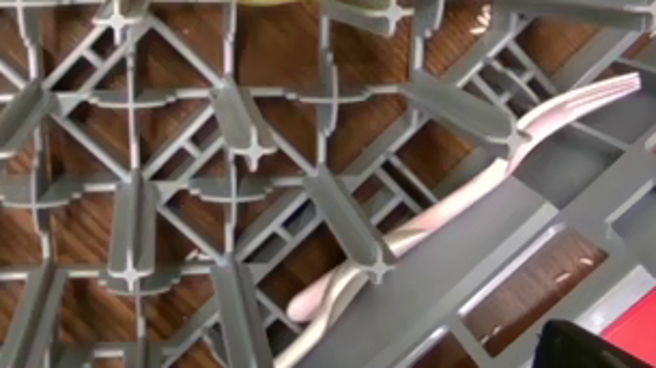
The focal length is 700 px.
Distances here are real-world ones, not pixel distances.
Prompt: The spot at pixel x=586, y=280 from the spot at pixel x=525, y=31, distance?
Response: They're about 4.3 in apart.

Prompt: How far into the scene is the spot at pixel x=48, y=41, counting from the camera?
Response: About 9.8 in from the camera.

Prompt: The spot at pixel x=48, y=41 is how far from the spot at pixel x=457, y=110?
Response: Roughly 5.9 in.

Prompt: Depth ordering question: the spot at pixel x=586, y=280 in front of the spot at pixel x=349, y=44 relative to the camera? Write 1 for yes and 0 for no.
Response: 1

